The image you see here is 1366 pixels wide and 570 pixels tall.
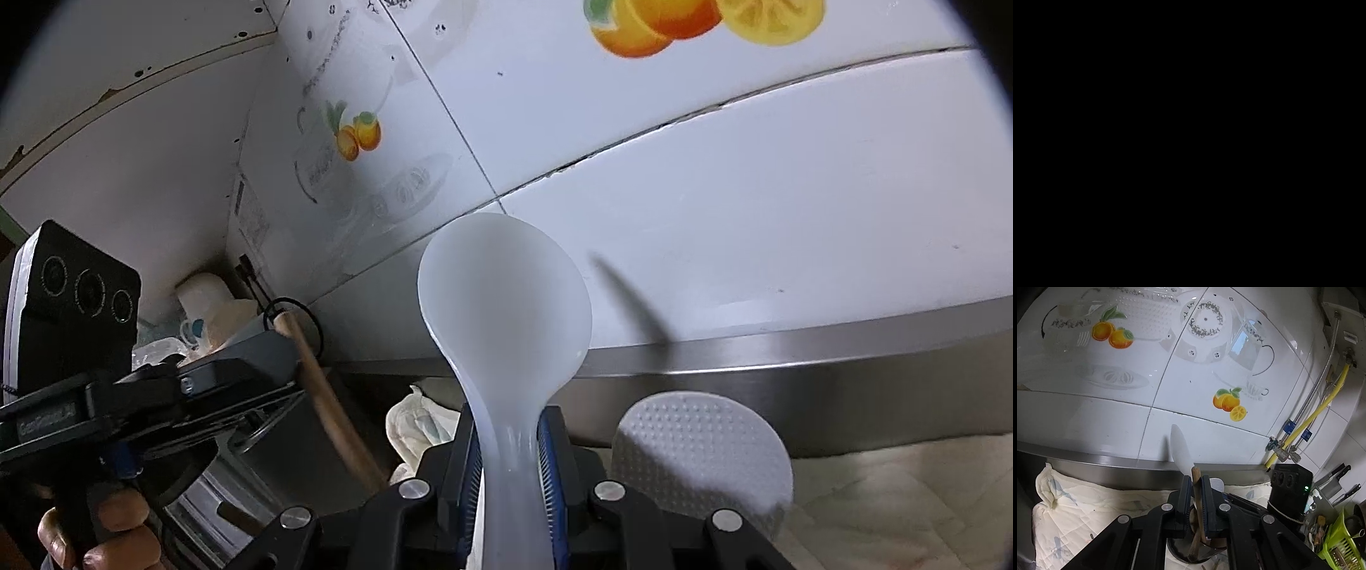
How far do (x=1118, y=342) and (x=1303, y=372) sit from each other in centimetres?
45.3

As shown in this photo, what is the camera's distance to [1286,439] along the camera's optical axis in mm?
375

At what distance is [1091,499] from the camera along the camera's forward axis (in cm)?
21.4

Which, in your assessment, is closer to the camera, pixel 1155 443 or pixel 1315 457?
pixel 1155 443

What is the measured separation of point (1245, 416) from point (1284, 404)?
149mm

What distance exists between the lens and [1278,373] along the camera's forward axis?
27.6cm

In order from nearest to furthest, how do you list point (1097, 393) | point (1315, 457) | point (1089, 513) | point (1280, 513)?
point (1280, 513), point (1097, 393), point (1089, 513), point (1315, 457)

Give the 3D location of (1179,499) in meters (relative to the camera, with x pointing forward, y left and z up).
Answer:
(0.086, 0.008, -0.047)

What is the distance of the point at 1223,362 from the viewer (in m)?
0.22

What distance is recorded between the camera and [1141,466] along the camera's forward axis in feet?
0.82

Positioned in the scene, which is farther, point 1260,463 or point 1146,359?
point 1260,463

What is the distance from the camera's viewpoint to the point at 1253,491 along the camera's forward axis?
438 millimetres

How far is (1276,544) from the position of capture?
39mm

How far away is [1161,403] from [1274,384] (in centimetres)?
25.9

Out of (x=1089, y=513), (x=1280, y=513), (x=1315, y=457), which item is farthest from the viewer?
(x=1315, y=457)

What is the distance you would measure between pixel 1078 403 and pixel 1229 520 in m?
0.24

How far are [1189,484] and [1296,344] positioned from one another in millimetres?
400

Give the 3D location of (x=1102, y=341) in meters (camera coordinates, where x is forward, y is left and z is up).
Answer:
(0.140, 0.121, 0.121)

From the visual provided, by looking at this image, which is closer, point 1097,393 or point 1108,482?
point 1097,393

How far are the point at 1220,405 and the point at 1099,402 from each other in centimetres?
21.4

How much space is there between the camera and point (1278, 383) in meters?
0.29

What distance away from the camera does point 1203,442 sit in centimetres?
30.7

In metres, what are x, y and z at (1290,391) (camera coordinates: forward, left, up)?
(0.323, -0.272, 0.109)
